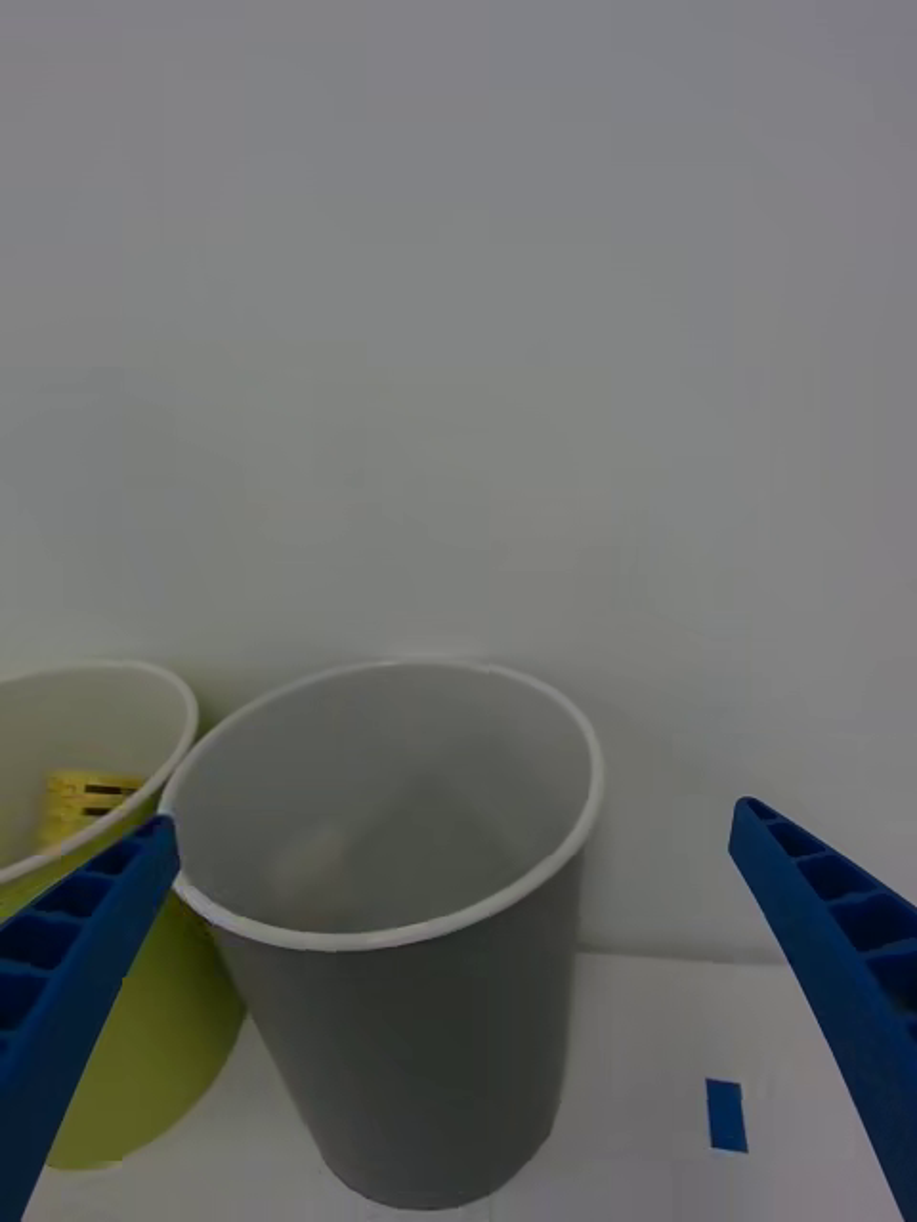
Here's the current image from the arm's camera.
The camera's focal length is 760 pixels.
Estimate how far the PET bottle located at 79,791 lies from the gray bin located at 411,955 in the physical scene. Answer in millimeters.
295 mm
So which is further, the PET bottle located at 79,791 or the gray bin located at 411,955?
the PET bottle
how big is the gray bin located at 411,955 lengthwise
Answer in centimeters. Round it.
28 cm
